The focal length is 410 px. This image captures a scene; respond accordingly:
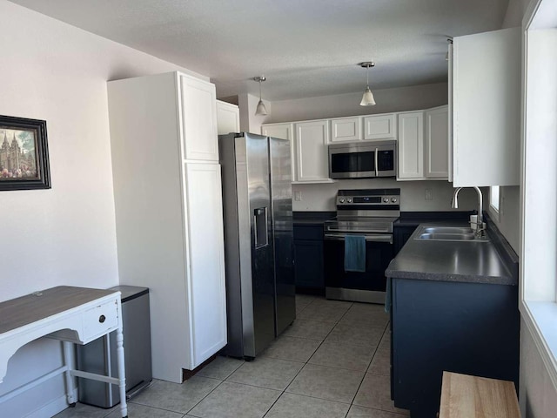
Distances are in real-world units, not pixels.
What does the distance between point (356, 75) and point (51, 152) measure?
2.90 m

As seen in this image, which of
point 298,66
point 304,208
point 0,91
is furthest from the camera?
point 304,208

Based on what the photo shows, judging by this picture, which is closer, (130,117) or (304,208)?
(130,117)

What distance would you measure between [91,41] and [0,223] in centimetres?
136

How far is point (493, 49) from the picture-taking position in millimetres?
2055

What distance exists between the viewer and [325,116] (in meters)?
5.21

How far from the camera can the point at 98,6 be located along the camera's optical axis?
236 cm

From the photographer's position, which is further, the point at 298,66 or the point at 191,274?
the point at 298,66

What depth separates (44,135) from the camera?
2438 mm

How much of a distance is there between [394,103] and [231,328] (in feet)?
10.6

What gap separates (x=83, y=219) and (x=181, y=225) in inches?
24.9

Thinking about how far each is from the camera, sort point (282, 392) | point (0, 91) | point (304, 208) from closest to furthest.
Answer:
point (0, 91) → point (282, 392) → point (304, 208)

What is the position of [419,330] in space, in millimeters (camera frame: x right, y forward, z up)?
(750, 2209, -648)

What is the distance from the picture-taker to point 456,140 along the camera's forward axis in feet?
7.03

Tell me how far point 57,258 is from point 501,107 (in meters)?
2.63

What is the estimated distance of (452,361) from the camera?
7.07ft

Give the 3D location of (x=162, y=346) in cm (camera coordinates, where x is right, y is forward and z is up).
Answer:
(-81, 289, -96)

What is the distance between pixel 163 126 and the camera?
274 centimetres

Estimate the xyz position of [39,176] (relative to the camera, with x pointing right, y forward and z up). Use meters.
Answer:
(-1.39, 2.40, 0.19)

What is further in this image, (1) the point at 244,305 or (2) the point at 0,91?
(1) the point at 244,305

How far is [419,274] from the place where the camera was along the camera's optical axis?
2160 millimetres

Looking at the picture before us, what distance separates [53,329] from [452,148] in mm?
2172

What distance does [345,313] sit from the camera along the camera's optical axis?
4.24 meters
